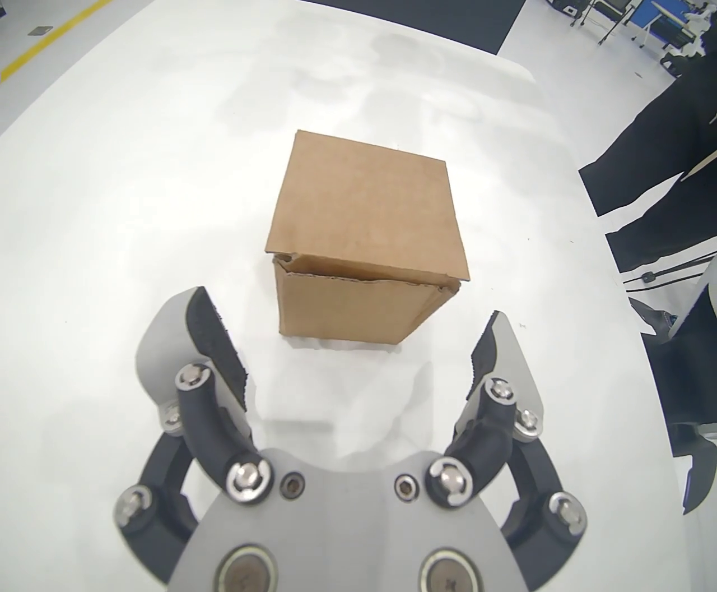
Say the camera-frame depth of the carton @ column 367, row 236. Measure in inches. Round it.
4 inches
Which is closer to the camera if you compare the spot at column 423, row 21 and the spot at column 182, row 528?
The spot at column 182, row 528
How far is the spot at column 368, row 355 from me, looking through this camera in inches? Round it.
7 inches
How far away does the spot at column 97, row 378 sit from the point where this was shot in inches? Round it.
6 inches
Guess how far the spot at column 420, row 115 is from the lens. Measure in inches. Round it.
12 inches
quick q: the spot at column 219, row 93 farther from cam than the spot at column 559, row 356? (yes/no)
Yes
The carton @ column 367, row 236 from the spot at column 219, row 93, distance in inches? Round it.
11 inches
